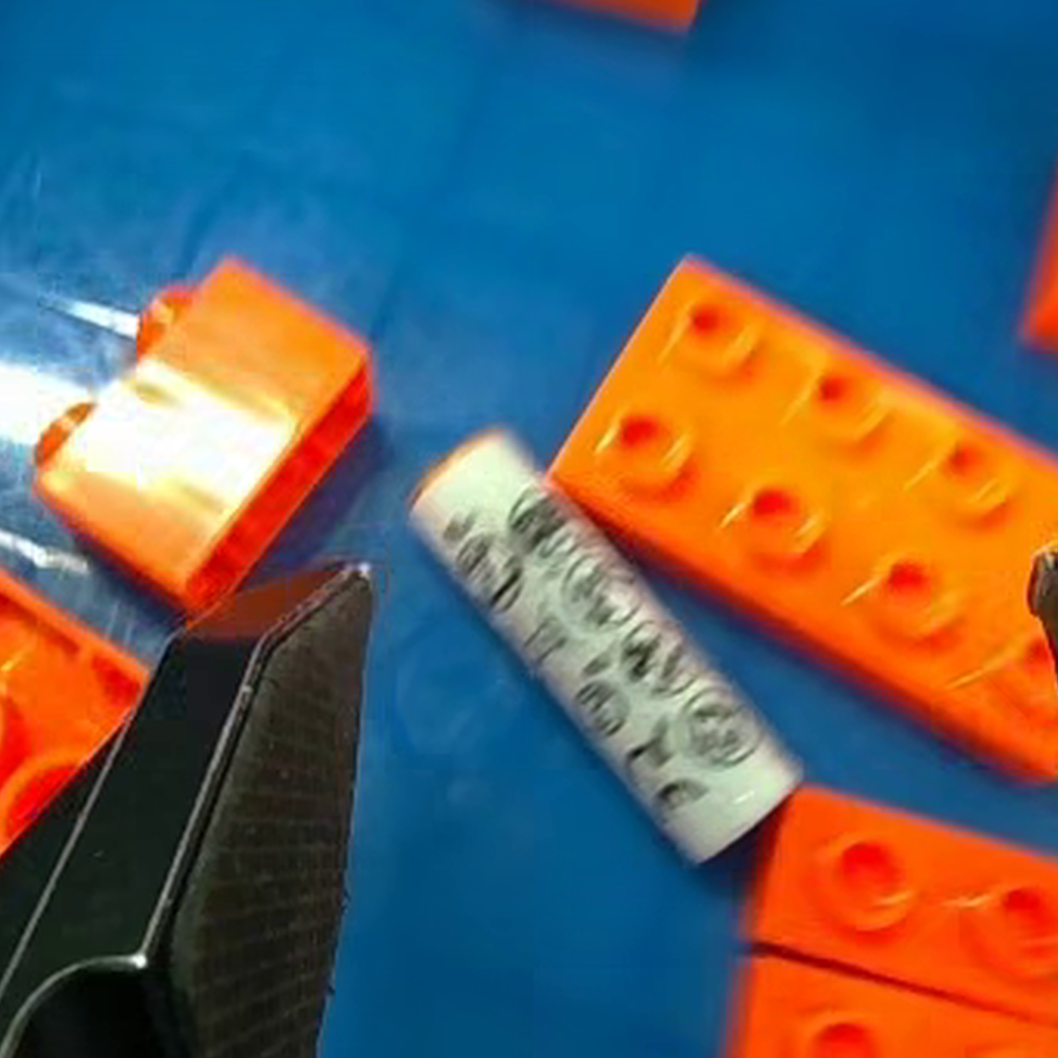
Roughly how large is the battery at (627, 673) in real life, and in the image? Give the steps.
Actual span ≈ 4.7 cm
Opposite edges: (450, 458), (754, 827)
Apparent span = √((754 − 450)² + (827 − 458)²) = 478 px
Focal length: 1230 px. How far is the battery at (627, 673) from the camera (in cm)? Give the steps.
Depth = focal length × actual span ÷ apparent span = 1230 × 4.7 ÷ 478 = 12.1 cm
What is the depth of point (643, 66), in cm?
15.5
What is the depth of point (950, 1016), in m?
0.112
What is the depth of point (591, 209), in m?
0.146
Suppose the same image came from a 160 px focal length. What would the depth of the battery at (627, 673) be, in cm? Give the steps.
Depth = focal length × actual span ÷ apparent span = 160 × 4.7 ÷ 478 = 1.6 cm
